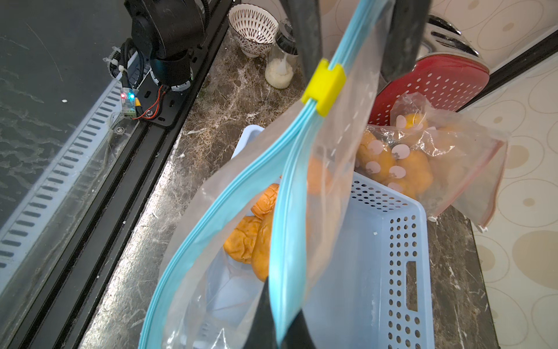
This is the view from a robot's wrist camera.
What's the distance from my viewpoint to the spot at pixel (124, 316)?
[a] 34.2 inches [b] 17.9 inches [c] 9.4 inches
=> [c] 9.4 inches
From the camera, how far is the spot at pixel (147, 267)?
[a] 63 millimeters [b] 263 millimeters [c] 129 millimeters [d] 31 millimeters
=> [b] 263 millimeters
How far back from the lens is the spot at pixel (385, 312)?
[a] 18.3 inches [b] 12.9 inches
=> [b] 12.9 inches
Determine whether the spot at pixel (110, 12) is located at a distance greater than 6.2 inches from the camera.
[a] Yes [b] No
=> [a] Yes
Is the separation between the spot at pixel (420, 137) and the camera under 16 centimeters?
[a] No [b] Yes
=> [a] No
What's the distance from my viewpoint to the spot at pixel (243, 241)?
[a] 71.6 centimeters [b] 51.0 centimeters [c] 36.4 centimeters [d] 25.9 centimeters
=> [d] 25.9 centimeters
